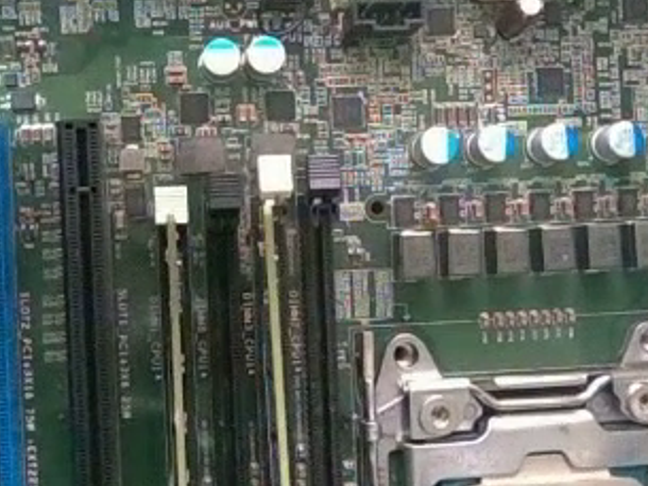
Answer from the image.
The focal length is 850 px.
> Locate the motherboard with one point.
578,32
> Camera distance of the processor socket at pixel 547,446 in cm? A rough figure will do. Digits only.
19
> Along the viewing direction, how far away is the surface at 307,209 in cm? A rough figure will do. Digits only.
18
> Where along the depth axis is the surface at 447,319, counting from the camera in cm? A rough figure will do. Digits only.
19
